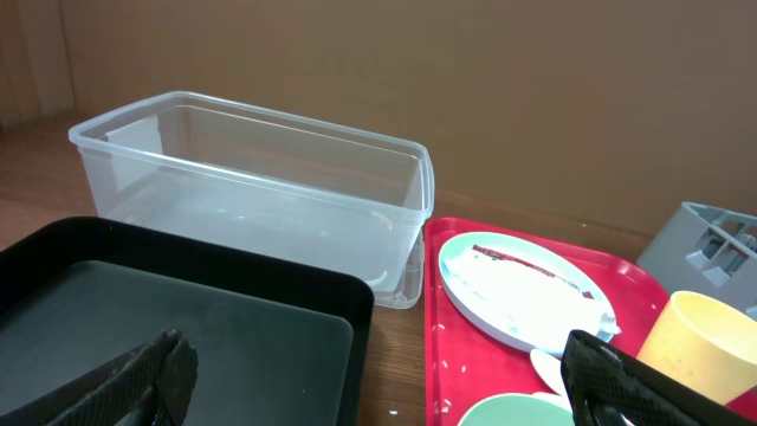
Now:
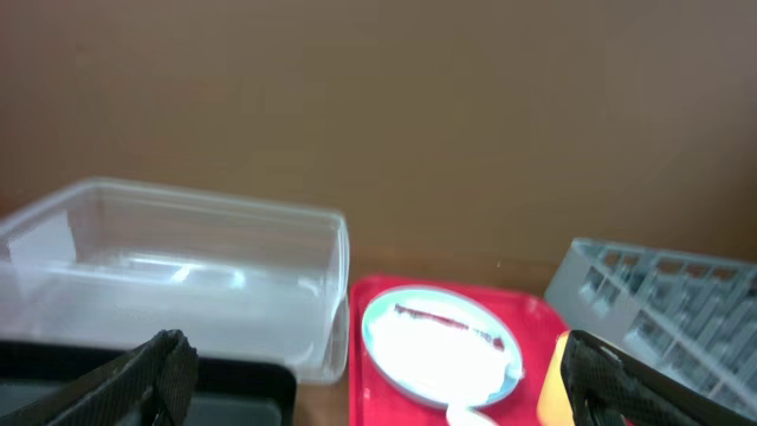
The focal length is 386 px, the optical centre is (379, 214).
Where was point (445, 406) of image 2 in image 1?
[529, 347]
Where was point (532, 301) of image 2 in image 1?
[625, 263]
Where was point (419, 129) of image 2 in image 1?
[515, 62]
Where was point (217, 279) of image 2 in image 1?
[292, 199]
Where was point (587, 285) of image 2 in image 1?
[697, 252]
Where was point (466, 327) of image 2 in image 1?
[553, 275]
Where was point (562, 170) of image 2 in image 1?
[678, 123]
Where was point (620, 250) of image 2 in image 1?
[744, 217]
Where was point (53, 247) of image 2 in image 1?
[144, 147]
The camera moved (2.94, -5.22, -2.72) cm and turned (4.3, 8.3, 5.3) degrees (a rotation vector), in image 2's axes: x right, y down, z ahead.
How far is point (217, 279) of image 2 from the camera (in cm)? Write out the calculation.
Same point in image 1: (292, 199)
Lens distortion: small
Corrected for the turn = (292, 199) rotated by (-4.3, -8.3, -5.3) degrees = (231, 239)
Shift in y = 239 - 279 = -40 px
Pixels from centre = 239 - 214 = 25 px
Depth = (focal length · move down - pixels from centre · move ahead) / shift = (386 · (-5.22) - 25 · (-2.72)) / (-40) = (-2014.92 - (-68)) / (-40) = -1946.92 / (-40) = 48.7 cm
